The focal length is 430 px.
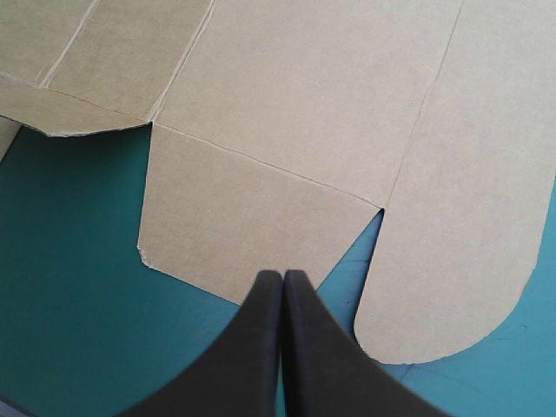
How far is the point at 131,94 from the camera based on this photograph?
33.4cm

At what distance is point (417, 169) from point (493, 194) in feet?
0.17

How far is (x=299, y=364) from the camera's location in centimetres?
7.5

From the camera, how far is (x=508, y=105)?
0.31 metres

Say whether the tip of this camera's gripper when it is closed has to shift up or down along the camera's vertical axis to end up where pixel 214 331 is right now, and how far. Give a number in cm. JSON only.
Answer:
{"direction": "down", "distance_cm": 6.3}

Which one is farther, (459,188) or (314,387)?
(459,188)

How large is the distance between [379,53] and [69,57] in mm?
245

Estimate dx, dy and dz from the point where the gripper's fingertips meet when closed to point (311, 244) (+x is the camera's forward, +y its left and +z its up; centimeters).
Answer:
(17.4, -2.2, -0.7)

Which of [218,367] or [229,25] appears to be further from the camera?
[229,25]

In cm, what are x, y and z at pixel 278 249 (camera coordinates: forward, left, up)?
(29.7, -0.1, -4.3)

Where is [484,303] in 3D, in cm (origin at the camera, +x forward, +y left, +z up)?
(28.0, -13.4, -7.5)

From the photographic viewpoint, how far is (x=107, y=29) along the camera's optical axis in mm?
351

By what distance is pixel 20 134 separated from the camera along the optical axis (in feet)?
1.10

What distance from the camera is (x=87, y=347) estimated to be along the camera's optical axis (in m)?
0.29

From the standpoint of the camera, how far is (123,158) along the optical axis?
323 millimetres

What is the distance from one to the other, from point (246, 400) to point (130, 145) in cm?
29.0

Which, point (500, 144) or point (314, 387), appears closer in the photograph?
point (314, 387)

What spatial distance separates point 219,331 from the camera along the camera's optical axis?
28.8 cm

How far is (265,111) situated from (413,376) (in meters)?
0.21

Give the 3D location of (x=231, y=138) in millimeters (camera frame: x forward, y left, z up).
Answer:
(320, 34, 37)

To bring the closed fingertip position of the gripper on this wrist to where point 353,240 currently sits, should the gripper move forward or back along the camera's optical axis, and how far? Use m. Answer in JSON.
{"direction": "forward", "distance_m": 0.173}

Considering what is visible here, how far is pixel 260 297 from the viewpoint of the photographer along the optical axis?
100 mm

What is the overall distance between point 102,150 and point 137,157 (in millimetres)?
28

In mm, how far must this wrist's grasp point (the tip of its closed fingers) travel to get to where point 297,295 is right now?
23

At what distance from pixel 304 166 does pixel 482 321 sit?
154 mm
